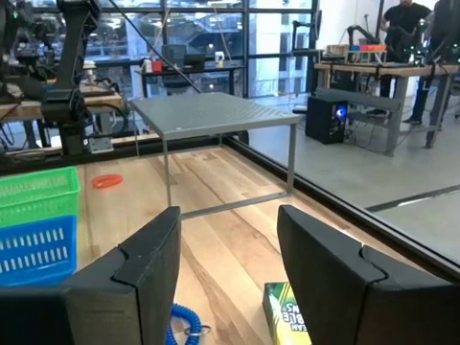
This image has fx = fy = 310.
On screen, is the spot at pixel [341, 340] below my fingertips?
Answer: Yes
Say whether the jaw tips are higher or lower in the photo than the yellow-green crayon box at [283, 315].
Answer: Higher
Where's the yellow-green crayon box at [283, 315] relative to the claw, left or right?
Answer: Right
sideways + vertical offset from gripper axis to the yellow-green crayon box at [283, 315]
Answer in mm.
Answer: 55 millimetres to the right; 154 millimetres down
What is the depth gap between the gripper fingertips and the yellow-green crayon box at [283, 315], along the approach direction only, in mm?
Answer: 110 millimetres
